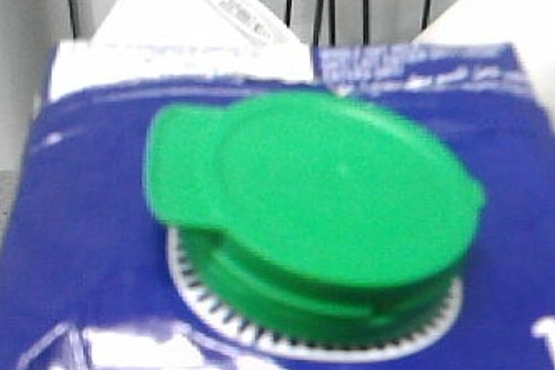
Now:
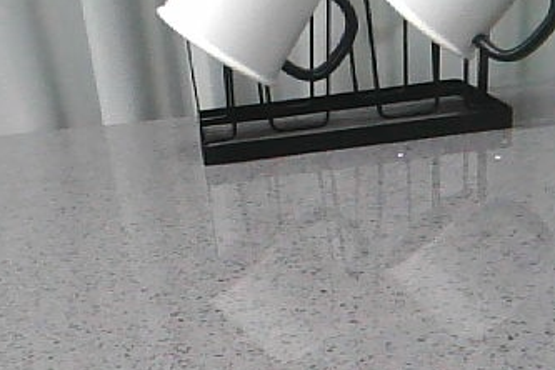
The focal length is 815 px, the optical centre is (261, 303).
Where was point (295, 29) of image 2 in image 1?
hidden
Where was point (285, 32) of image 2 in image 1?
hidden
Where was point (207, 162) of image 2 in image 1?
hidden
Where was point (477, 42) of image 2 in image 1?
hidden
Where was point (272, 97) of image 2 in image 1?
hidden
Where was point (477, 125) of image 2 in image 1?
hidden
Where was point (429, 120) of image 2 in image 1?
hidden
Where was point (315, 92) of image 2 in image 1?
hidden
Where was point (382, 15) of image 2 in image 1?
hidden
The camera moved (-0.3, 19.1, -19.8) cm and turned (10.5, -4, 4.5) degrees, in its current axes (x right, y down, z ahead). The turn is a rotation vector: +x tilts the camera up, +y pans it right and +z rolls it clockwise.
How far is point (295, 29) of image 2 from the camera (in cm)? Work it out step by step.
Same point in image 1: hidden, so can't triangulate
Depth by eye ≈ 53.5 cm
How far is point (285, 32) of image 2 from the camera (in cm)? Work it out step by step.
Same point in image 1: hidden, so can't triangulate
Depth by eye ≈ 53.0 cm
